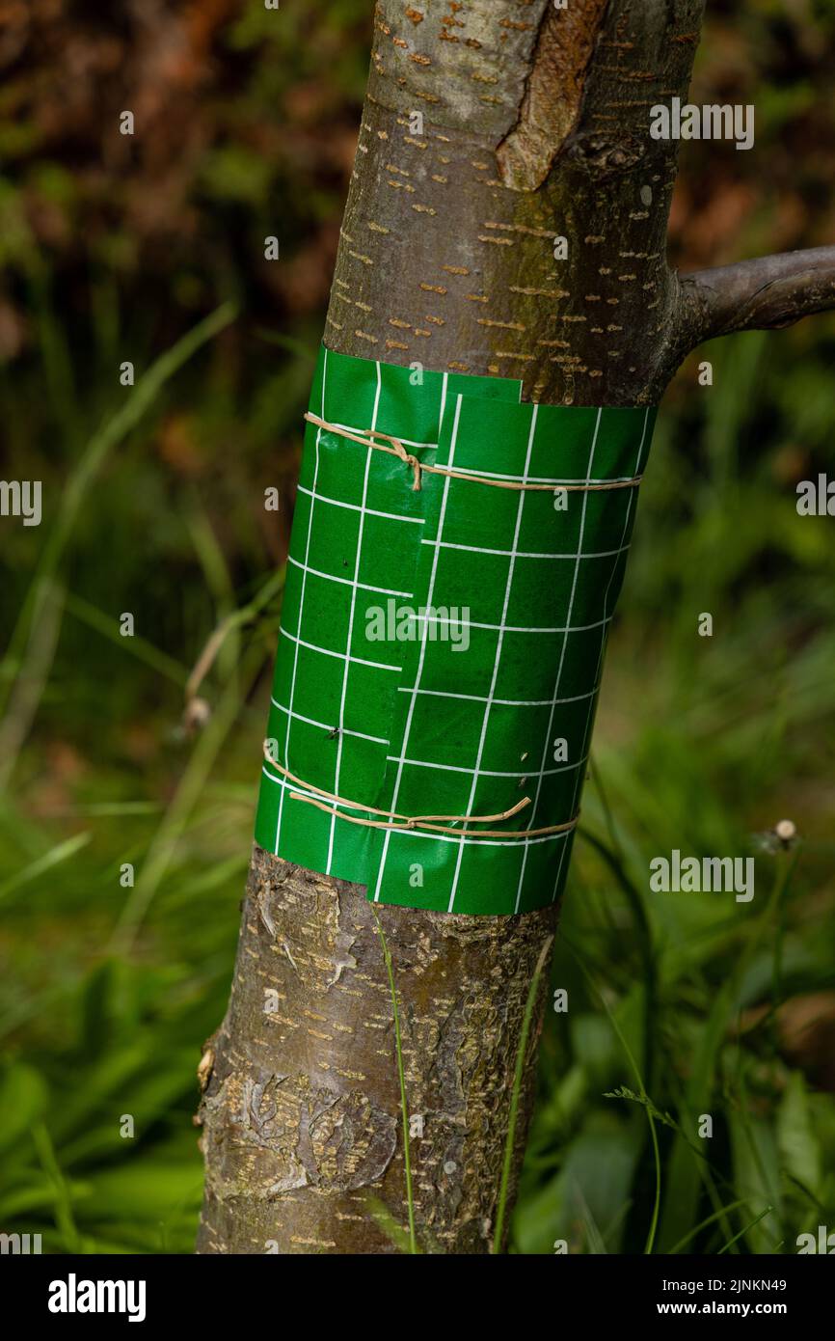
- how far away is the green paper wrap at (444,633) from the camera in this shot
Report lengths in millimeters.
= 621
